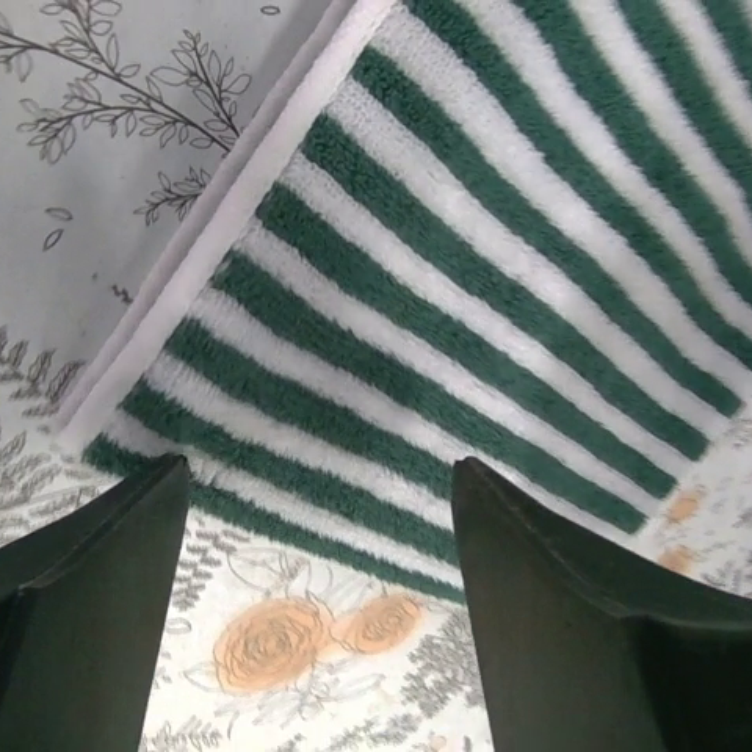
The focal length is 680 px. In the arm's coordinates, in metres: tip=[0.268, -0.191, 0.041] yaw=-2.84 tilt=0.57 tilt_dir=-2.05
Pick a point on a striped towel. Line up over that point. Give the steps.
Striped towel: pixel (592, 184)
Where the gripper would land: (265, 401)
Gap right in the image ≈ 0.095 m
Gap up in the image ≈ 0.049 m
Image right, in the arm's axes = (cos(yaw), sin(yaw)) = (cos(-2.84), sin(-2.84)) = (-0.955, -0.297)
Image up, in the arm's axes = (-sin(yaw), cos(yaw)) = (0.297, -0.955)
Move = gap right * image right + gap up * image up = 0.095 * (-0.955, -0.297) + 0.049 * (0.297, -0.955) = (-0.076, -0.075) m
New position = tip + move = (0.268, -0.191) + (-0.076, -0.075) = (0.192, -0.266) m
Length of the move = sqrt((-0.076)^2 + (-0.075)^2) = 0.107 m
Lined up already (within 0.02 m)? 0.107 >= 0.02, so no
